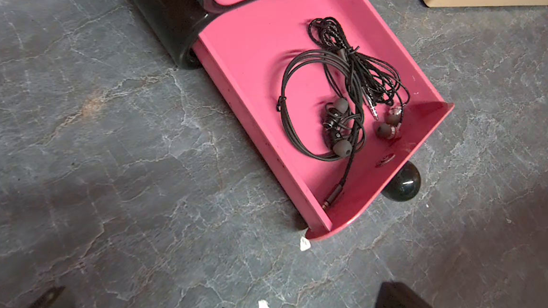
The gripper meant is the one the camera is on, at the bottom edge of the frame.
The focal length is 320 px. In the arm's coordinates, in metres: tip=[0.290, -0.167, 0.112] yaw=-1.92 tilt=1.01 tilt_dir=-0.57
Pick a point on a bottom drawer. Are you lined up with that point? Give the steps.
Bottom drawer: pixel (250, 41)
Where the gripper would land, going straight down: (168, 303)
Gap right in the picture ≈ 0.051 m
Gap up in the picture ≈ 0.177 m
Picture right, in the arm's axes = (cos(yaw), sin(yaw)) = (cos(-1.92), sin(-1.92)) = (-0.342, -0.940)
Picture up, in the arm's axes = (-sin(yaw), cos(yaw)) = (0.940, -0.342)
Move = gap right × picture right + gap up × picture up = 0.051 × (-0.342, -0.940) + 0.177 × (0.940, -0.342) = (0.149, -0.108) m
New position = tip + move = (0.290, -0.167) + (0.149, -0.108) = (0.439, -0.275) m
Length of the move = √(0.149² + (-0.108)²) = 0.184 m
Lined up (within 0.02 m)? 0.184 ≥ 0.02, so no
